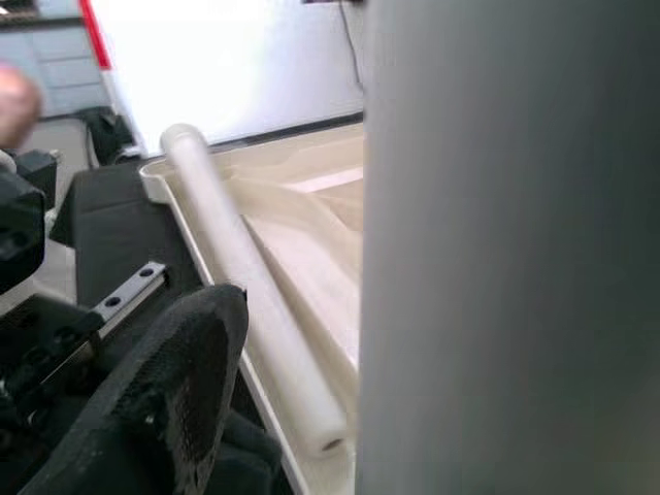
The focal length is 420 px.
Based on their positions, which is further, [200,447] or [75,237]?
[75,237]

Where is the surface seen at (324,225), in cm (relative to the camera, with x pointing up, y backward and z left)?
(1.5, -36.8, 0.7)

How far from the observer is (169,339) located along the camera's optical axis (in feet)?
0.233

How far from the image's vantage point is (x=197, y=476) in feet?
0.225

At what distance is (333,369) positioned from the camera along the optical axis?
0.758 feet

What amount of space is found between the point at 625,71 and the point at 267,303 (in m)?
0.240

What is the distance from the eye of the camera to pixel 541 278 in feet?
0.121

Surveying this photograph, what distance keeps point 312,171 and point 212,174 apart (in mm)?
142

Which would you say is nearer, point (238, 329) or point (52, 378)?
point (238, 329)

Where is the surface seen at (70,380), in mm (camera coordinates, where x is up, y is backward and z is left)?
(-54, -162, 102)

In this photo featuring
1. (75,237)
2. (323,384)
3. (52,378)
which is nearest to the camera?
(52,378)

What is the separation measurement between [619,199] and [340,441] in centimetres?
19.2

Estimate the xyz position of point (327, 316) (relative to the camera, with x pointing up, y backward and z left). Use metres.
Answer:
(-0.047, -0.268, 0.003)

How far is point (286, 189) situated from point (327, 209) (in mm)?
55

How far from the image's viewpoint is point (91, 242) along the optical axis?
39.7cm

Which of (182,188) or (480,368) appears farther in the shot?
(182,188)

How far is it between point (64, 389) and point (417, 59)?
0.179m

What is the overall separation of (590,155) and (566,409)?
2.5cm

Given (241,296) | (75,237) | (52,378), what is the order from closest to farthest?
(241,296) → (52,378) → (75,237)

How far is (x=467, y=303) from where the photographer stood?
4.2 cm

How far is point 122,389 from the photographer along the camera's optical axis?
6.2 centimetres

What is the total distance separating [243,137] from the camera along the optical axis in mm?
638

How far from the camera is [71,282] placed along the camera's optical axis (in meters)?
0.347
